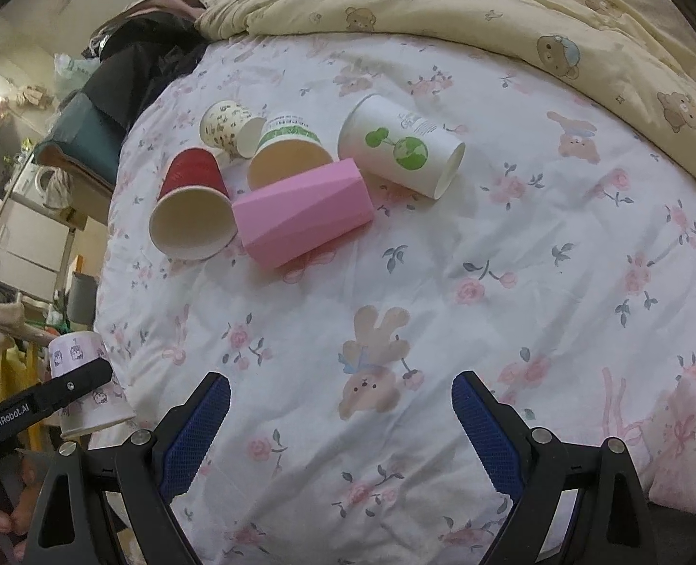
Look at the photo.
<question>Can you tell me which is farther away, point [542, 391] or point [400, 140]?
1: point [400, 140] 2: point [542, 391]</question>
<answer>1</answer>
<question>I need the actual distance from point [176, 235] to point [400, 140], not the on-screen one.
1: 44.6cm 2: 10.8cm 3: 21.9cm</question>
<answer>3</answer>
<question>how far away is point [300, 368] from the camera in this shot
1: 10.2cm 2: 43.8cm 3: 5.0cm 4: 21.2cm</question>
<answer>4</answer>
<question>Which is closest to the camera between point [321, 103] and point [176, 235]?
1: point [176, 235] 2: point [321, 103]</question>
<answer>1</answer>
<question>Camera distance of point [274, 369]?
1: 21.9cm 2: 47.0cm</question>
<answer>1</answer>
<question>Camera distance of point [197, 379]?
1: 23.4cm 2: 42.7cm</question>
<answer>1</answer>
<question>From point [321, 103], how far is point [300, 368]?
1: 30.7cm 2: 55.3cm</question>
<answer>1</answer>
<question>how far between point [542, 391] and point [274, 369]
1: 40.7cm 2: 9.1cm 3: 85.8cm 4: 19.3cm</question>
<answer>4</answer>
